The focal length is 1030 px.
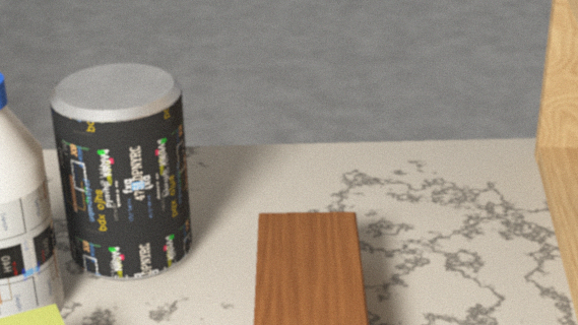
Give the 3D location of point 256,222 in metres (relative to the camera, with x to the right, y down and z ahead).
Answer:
(-0.021, 0.039, 0.655)

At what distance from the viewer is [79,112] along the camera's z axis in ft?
1.801

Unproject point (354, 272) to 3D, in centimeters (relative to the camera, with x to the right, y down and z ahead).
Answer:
(3.4, 5.8, 54.2)

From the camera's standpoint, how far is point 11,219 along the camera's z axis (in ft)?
1.710

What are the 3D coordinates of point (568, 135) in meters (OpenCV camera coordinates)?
(0.190, -0.018, 0.710)

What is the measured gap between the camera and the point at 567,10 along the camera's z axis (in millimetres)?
669

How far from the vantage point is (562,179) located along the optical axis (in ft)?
2.210

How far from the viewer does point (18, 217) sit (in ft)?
1.716

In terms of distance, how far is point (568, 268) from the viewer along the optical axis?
0.592 metres

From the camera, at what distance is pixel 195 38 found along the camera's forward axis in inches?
103.97

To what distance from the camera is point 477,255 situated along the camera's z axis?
61.8 cm

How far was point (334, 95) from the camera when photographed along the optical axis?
7.566 feet
